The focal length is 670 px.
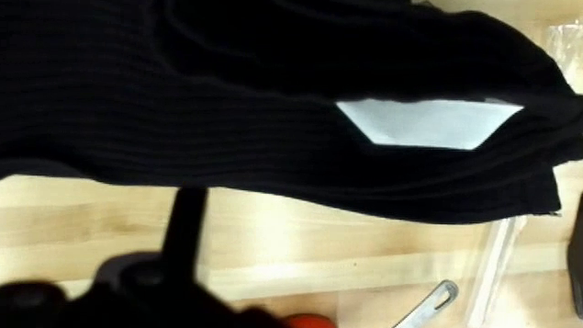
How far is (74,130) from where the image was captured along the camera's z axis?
12.16 inches

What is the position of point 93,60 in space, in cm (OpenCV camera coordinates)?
(-8.8, -4.6, 29.5)

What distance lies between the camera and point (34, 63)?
0.921ft

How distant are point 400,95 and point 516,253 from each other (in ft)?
0.832

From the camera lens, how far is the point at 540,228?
0.465m

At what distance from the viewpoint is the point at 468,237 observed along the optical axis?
1.472 ft

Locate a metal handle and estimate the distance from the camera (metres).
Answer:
(413, 320), 0.431 metres

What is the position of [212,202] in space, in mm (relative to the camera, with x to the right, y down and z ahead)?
(-44, 21, 375)

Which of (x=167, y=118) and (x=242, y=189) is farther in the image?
(x=242, y=189)

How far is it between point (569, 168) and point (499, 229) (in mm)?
60

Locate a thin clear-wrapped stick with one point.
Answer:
(496, 273)

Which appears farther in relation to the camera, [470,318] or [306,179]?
[470,318]

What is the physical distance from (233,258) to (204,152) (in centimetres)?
9.5

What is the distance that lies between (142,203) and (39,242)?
0.058 m

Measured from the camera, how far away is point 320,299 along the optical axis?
0.439 meters

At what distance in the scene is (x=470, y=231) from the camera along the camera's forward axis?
0.446m

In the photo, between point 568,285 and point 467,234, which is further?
point 568,285

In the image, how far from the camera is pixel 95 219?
0.361m

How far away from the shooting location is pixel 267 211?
0.390m
